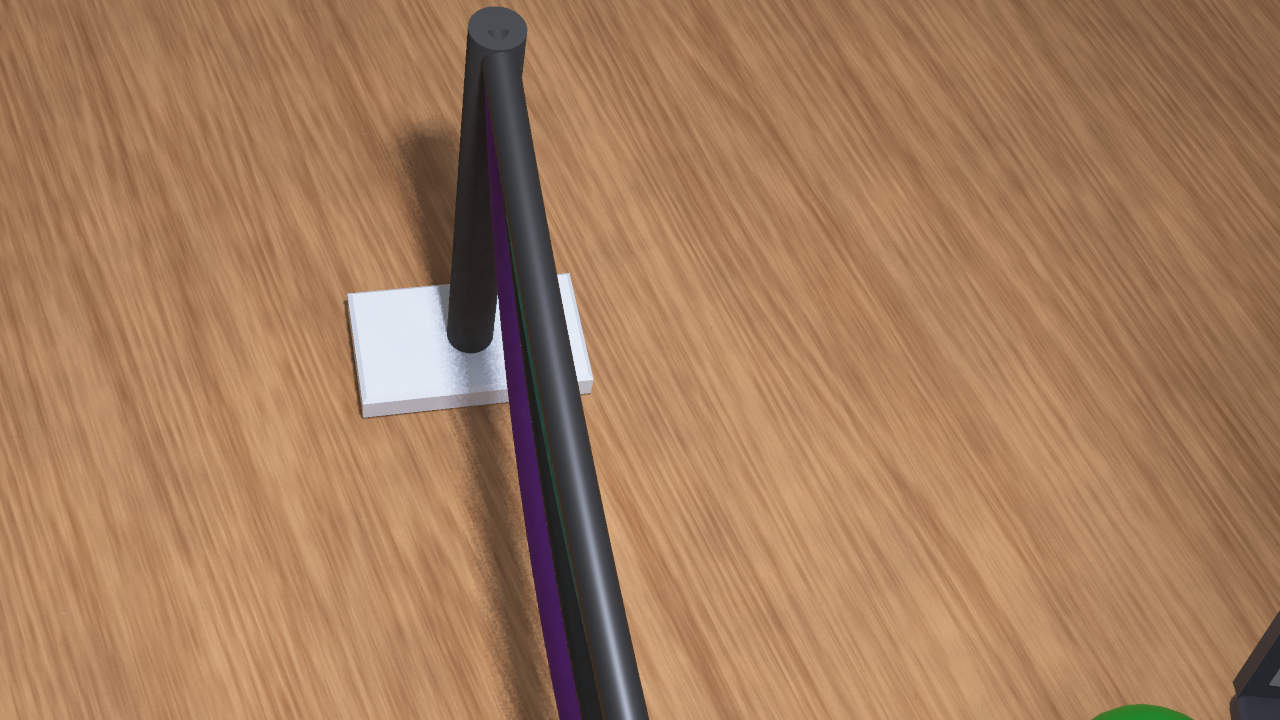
Query: Estimate depth: point (x=396, y=162). (in millimeters) Just the number.
Result: 775
Query: depth of point (x=570, y=297) relative to point (x=572, y=698), how much more
(in millimeters) Just the number.
Result: 183
Query: I'd like the distance from the camera to point (x=538, y=664). (in millimeters) Just the number.
Result: 650
